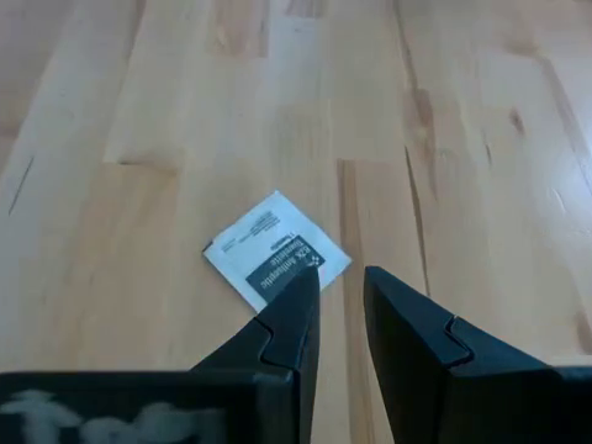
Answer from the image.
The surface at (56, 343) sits 0.18 m from the camera.
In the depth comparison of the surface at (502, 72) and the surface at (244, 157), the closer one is the surface at (244, 157).
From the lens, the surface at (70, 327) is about 0.18 m away.
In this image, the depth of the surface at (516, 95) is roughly 0.28 m.
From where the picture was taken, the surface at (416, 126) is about 0.26 m away.
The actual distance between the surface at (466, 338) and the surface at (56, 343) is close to 0.18 m.
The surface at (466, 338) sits 0.07 m from the camera.
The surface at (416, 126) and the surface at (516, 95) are 0.09 m apart.
